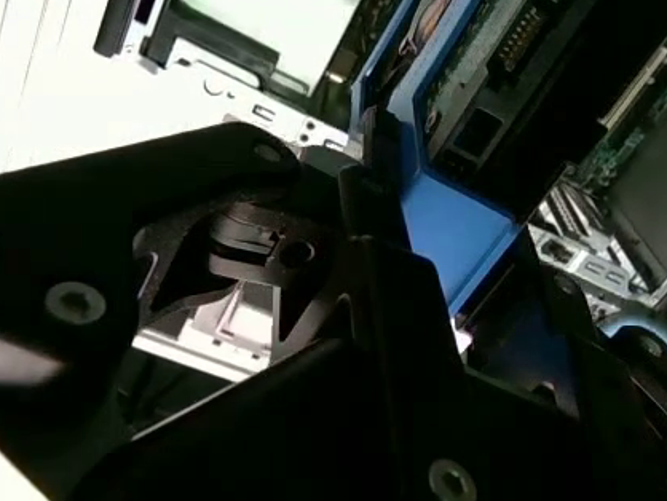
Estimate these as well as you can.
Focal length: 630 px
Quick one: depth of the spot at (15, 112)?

Its depth is about 50.4 cm.

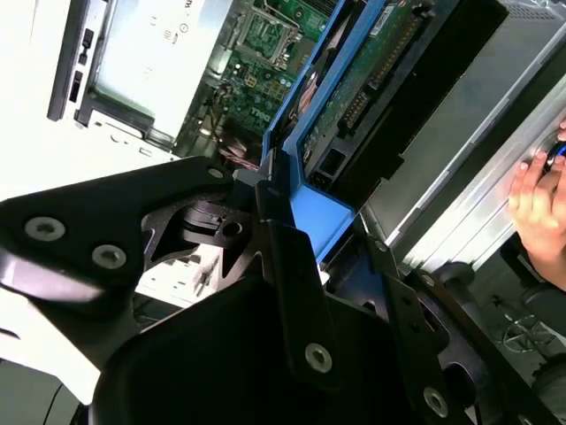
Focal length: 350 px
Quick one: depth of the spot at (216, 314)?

Its depth is about 7.3 cm.

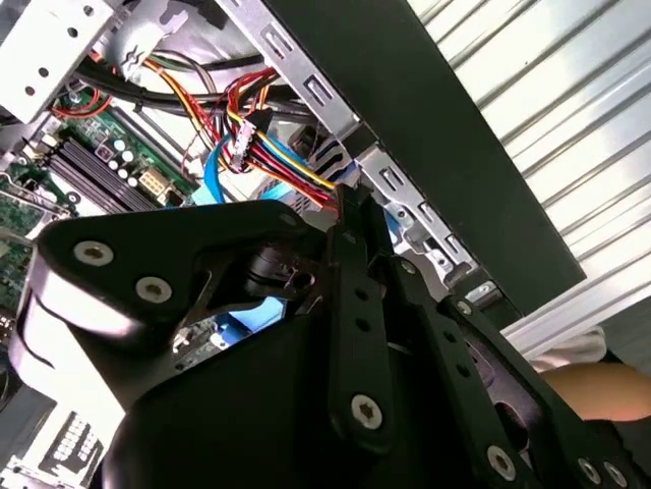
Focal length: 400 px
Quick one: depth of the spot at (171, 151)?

Its depth is about 32.5 cm.

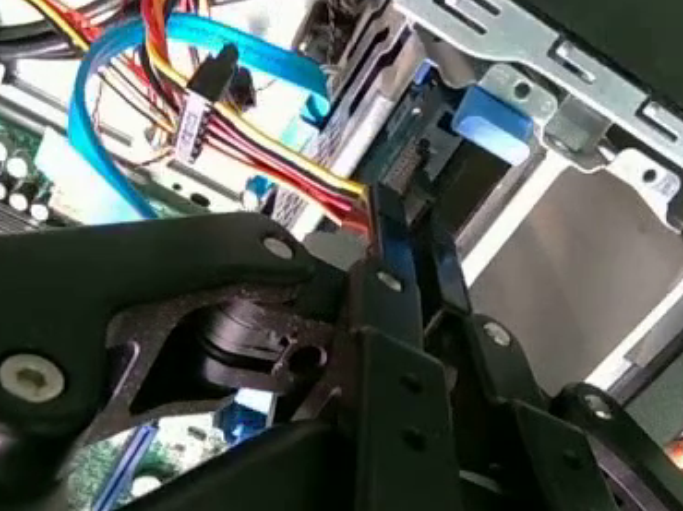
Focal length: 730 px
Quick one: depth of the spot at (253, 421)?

Its depth is about 18.9 cm.

